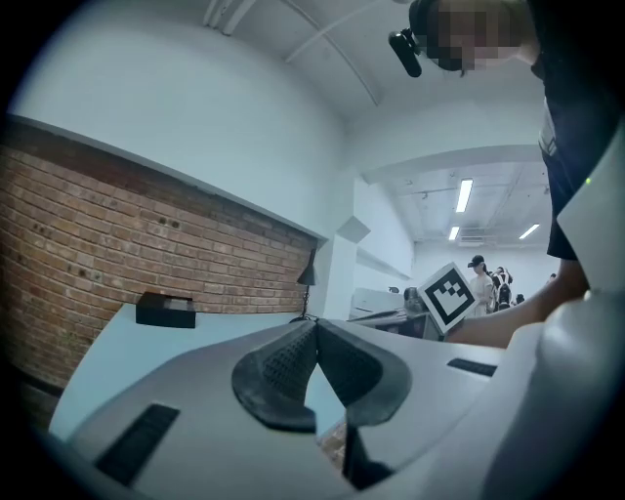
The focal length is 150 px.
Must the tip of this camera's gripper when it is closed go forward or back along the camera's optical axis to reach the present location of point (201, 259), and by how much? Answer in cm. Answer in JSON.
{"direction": "forward", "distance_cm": 58.5}

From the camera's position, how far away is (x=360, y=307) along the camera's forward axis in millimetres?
1623

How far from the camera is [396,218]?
3.156 m

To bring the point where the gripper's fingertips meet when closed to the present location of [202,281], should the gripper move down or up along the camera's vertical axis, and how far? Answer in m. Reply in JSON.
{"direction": "down", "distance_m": 0.134}

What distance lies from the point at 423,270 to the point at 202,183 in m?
6.182

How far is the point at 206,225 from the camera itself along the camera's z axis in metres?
0.715

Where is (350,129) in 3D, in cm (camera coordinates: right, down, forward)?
(46.0, -151.3, 156.2)

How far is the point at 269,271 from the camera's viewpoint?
1.009 meters

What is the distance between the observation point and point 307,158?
1.098 metres

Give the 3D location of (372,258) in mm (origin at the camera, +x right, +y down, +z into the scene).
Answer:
(877, 158, 2125)

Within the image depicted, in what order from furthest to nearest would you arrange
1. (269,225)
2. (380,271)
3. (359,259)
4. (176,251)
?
(380,271) > (359,259) > (269,225) > (176,251)

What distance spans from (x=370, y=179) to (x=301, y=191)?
835 mm

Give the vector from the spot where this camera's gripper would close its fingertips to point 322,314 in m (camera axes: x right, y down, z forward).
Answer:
(0.063, 0.490, 1.022)

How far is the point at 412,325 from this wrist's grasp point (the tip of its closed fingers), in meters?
0.145

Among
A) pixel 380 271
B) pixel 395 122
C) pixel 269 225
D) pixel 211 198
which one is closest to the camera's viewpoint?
pixel 211 198

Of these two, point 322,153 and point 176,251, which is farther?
point 322,153

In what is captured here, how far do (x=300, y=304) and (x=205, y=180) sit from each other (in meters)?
1.105

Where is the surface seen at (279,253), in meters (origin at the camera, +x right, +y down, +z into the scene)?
(-0.253, 0.042, 1.076)

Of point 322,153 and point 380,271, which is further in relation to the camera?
point 380,271

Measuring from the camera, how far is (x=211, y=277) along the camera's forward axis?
729 millimetres

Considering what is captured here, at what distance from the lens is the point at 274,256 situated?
104.6 cm

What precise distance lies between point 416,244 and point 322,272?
5.375m

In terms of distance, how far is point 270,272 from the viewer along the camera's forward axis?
3.343ft

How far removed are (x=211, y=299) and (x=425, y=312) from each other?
945mm

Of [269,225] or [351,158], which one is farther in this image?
[351,158]

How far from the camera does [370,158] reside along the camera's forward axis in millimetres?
1297

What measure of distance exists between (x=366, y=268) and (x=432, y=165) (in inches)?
63.00
